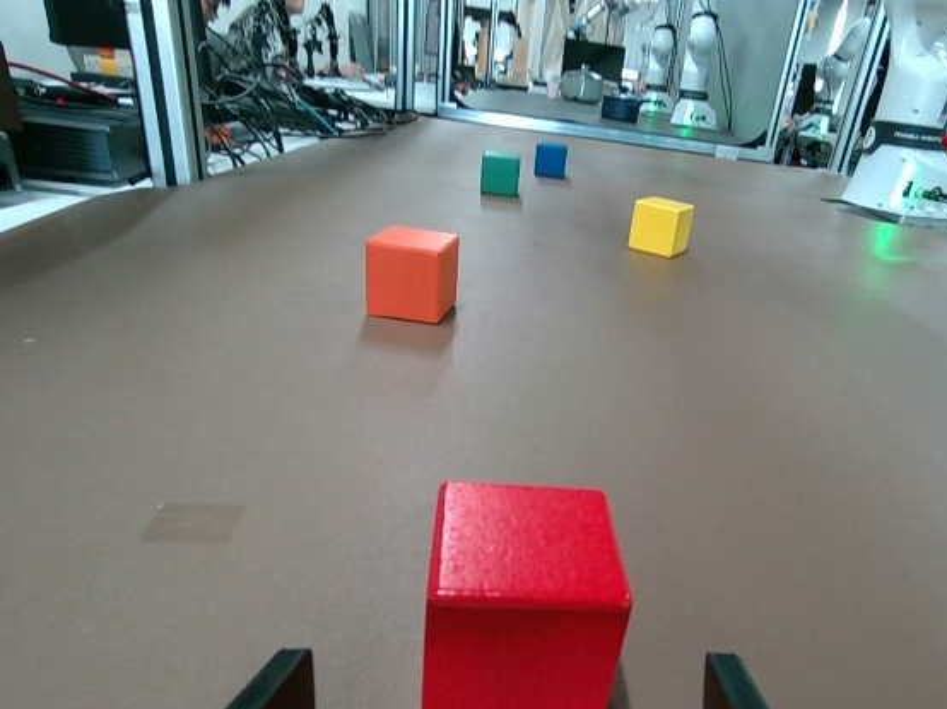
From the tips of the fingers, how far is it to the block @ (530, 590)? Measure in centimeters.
Roughly 2.3 centimeters
